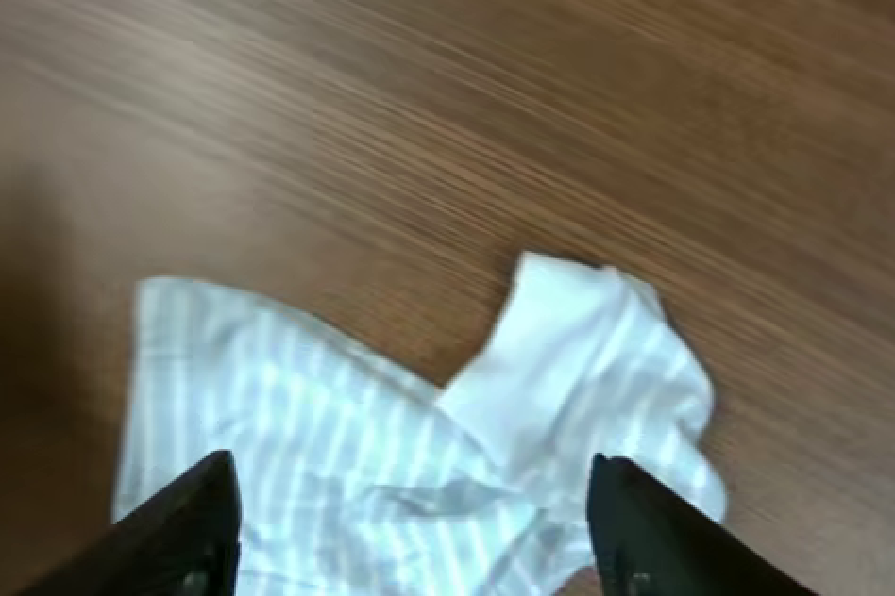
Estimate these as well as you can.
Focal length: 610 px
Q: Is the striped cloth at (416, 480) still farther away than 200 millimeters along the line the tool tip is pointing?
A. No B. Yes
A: A
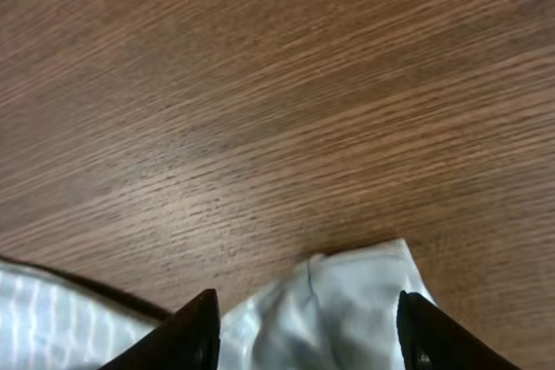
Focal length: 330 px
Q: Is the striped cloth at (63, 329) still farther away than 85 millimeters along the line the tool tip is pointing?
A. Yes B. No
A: B
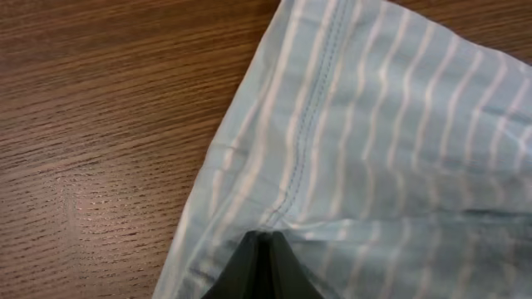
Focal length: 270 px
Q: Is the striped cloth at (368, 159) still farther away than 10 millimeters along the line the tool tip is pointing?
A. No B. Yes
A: B
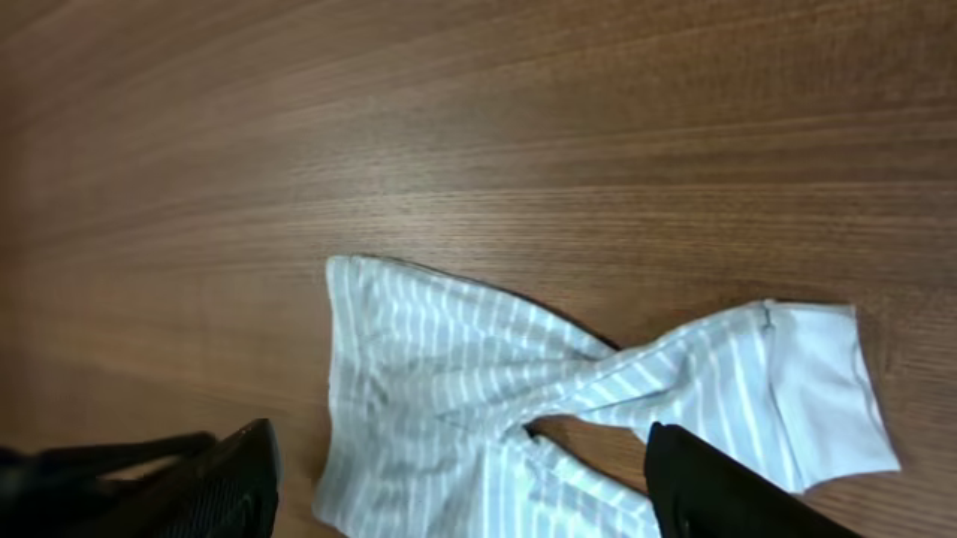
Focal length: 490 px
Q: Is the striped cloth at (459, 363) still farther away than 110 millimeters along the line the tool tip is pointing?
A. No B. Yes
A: B
